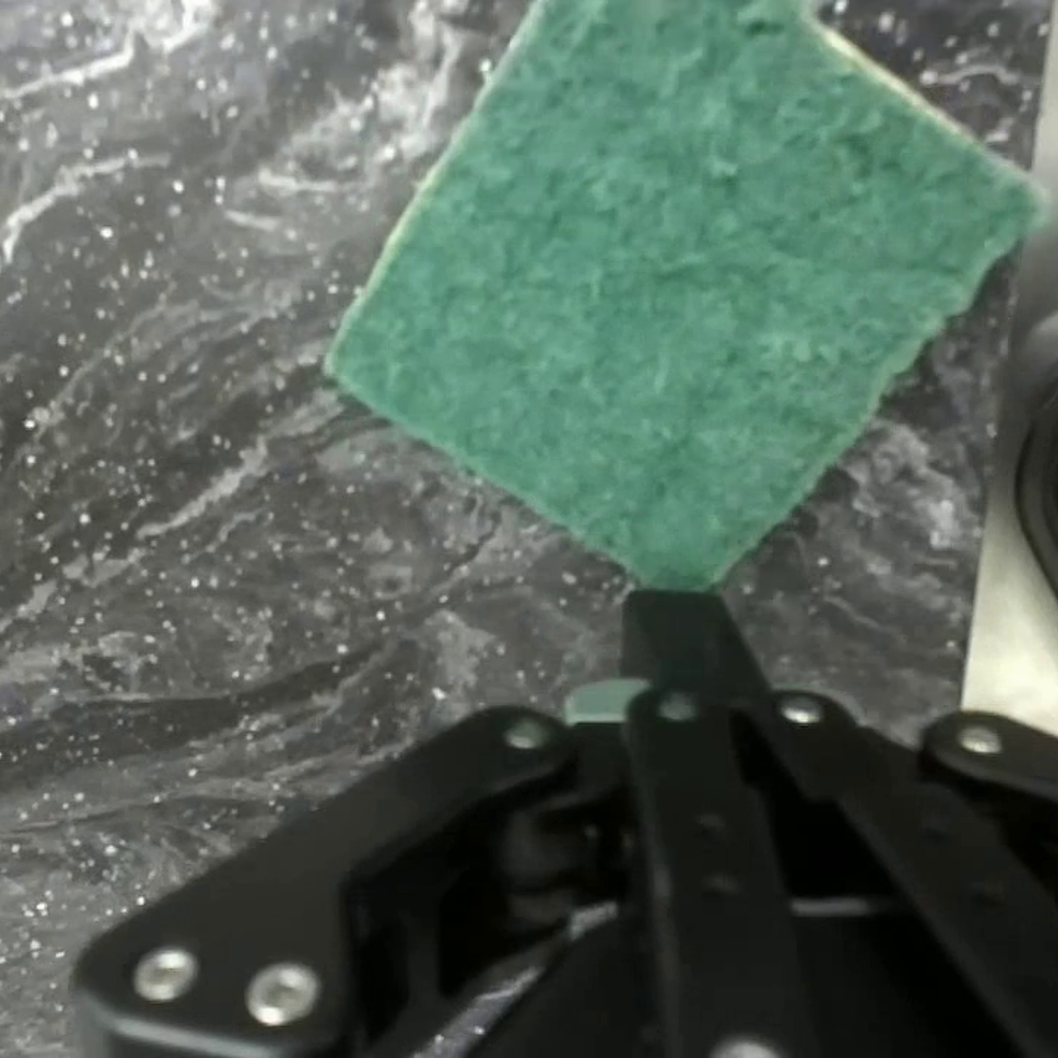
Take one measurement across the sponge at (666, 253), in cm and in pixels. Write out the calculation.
Real size ≈ 7.4 cm
Endpoints: (464, 122), (884, 395)
Size in pixels = √((884 - 464)² + (395 - 122)²) = 501 px
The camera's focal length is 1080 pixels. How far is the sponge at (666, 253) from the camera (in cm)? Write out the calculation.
Distance = focal length · real size / size in pixels = 1080 · 7.4 / 501 = 16.0 cm
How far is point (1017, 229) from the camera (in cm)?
15.1
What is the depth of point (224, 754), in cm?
21.8
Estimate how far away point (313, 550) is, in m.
0.19
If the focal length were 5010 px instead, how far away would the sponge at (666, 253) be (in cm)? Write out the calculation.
Distance = focal length · real size / size in pixels = 5010 · 7.4 / 501 = 74.0 cm
